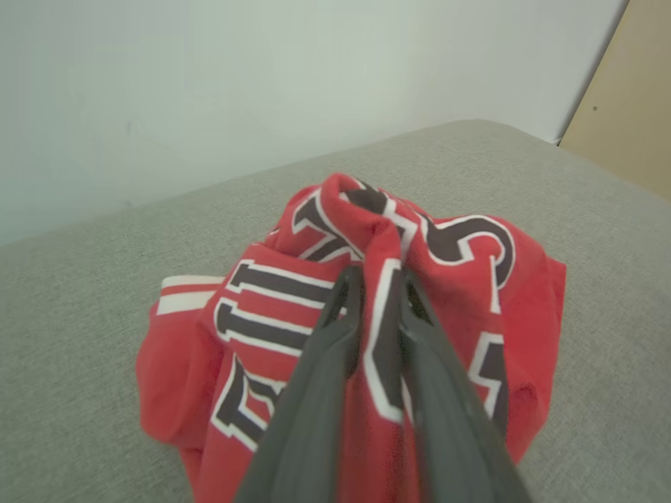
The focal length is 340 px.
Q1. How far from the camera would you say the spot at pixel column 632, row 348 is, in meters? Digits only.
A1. 0.216

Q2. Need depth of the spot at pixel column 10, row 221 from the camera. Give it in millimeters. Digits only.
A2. 373

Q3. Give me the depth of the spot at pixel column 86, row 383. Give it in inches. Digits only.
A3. 6.3

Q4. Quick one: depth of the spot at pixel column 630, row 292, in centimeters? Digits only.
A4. 26.2

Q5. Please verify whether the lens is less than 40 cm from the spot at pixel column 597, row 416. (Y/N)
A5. Y

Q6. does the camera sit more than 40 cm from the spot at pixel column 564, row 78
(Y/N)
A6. Y

